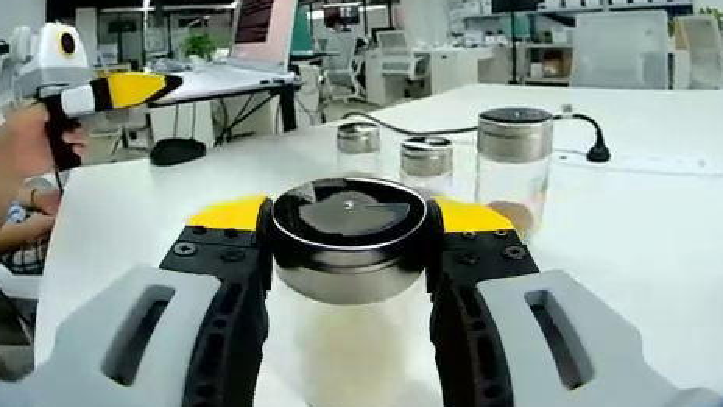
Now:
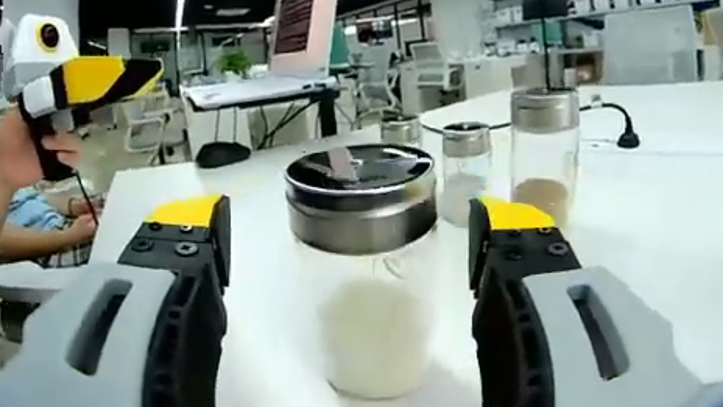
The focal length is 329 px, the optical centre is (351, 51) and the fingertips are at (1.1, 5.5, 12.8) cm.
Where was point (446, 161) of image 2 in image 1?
[402, 178]
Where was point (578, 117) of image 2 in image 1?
[551, 147]
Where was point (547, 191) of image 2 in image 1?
[512, 212]
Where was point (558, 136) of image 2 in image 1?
[527, 165]
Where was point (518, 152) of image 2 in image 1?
[482, 173]
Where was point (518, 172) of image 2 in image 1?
[482, 190]
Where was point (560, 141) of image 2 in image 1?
[528, 169]
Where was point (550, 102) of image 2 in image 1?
[521, 130]
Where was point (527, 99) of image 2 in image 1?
[495, 125]
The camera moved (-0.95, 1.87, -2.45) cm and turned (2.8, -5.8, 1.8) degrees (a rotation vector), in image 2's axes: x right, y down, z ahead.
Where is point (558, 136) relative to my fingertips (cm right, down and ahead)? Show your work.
Same point in image 1: (527, 165)
Lens distortion: large, but it mostly cancels out here
Corrected for the turn = (527, 165) rotated by (-2.8, 5.8, -1.8) degrees = (581, 185)
Shift in y = 185 - 136 = 49 px
Pixels from centre = 185 - 51 = 134 px
Depth = (focal length · move down - pixels from centre · move ahead) / shift = (329 · 1.87 - 134 · (-2.45)) / 49 = (615.23 - (-328.3)) / 49 = 943.53 / 49 = 19.3 cm
Right of the camera ≈ 14.6 cm
Down from the camera ≈ 6.0 cm
From the fingertips = (right, down, depth) - fingertips = (14.6, 6.0, 19.3) - (1.1, 5.5, 12.8) = (13.5, 0.5, 6.5) cm
Would the fingertips close on that exact spot? no
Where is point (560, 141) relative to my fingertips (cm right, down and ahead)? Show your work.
Same point in image 1: (528, 169)
Lens distortion: large, but it mostly cancels out here
Corrected for the turn = (528, 169) rotated by (-2.8, 5.8, -1.8) degrees = (582, 189)
Shift in y = 189 - 141 = 48 px
Pixels from centre = 189 - 51 = 138 px
Depth = (focal length · move down - pixels from centre · move ahead) / shift = (329 · 1.87 - 138 · (-2.45)) / 48 = (615.23 - (-338.1)) / 48 = 953.33 / 48 = 19.9 cm
Right of the camera ≈ 15.2 cm
Down from the camera ≈ 6.6 cm
From the fingertips = (right, down, depth) - fingertips = (15.2, 6.6, 19.9) - (1.1, 5.5, 12.8) = (14.1, 1.1, 7.1) cm
Would the fingertips close on that exact spot? no
